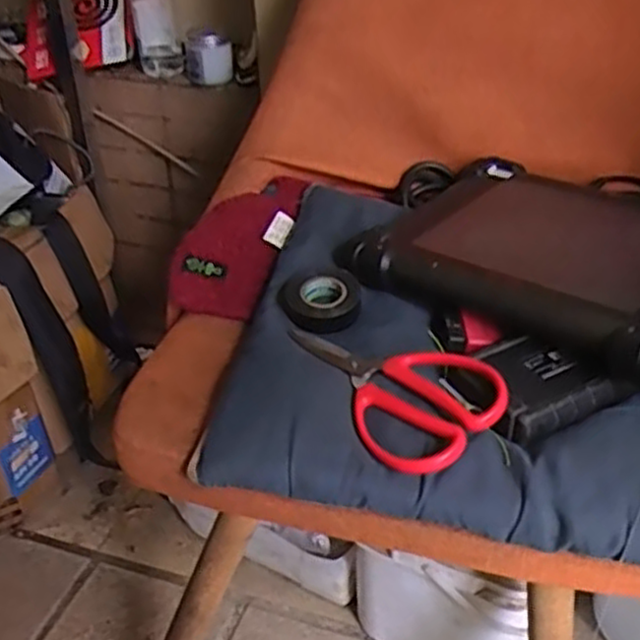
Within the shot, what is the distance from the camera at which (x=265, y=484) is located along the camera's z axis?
50.3 cm

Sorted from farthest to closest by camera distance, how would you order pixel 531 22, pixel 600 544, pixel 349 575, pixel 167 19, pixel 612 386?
pixel 167 19
pixel 349 575
pixel 531 22
pixel 612 386
pixel 600 544

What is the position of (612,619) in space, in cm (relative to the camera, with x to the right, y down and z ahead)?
(33.6, 34.3, 82.6)

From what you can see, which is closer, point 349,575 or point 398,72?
point 398,72

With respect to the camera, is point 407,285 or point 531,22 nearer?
point 407,285

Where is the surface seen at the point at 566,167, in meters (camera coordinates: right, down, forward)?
(0.245, -0.147, 0.775)

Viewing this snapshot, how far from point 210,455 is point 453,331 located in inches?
8.59

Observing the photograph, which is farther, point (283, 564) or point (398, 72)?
point (283, 564)

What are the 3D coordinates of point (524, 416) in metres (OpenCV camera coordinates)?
(0.139, 0.066, 0.508)

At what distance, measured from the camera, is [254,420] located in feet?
1.762

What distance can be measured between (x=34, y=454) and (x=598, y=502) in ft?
2.634

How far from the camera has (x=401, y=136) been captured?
2.589 ft

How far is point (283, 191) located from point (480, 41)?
0.234 meters

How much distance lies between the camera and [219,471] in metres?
0.509

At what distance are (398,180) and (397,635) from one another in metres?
0.503

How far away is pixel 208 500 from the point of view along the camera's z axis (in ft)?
1.783

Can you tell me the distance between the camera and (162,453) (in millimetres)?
553

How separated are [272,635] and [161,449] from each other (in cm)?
43.0

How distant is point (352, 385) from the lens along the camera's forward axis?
558mm

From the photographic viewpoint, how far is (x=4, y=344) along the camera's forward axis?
2.983 feet

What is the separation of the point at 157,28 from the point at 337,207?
500 mm

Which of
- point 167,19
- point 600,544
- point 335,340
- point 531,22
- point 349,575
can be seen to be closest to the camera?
point 600,544

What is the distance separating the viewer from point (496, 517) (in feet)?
1.571
